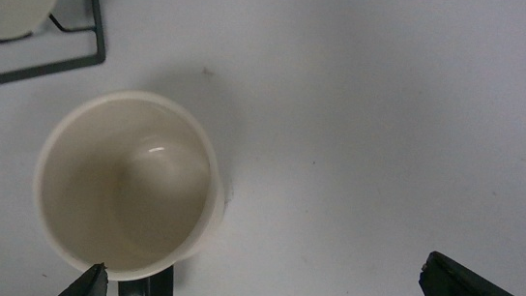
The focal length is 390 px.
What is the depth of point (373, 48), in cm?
28.0
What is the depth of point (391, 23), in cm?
28.2
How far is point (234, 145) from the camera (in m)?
0.277
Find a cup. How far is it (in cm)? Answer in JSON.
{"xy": [130, 196], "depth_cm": 27.6}
